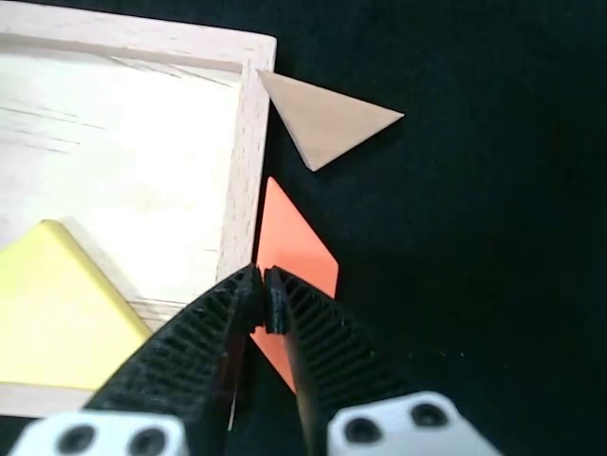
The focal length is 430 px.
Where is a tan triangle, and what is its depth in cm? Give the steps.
Pixel: (322, 119)
Endpoints: (307, 166), (331, 91)
Size in the image = sqrt((331 - 307)^2 + (166 - 91)^2) = 79 px
Physical size ≈ 2.6 cm
Depth = focal length * physical size / size in the image = 430 * 2.6 / 79 = 14.2 cm
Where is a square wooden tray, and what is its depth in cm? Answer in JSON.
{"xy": [241, 171], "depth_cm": 13.9}
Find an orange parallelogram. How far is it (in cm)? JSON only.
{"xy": [293, 243], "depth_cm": 14.2}
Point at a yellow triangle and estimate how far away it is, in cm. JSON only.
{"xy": [57, 313], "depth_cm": 13.4}
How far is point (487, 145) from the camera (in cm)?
14.7
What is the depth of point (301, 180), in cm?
14.3
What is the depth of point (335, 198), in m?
0.14
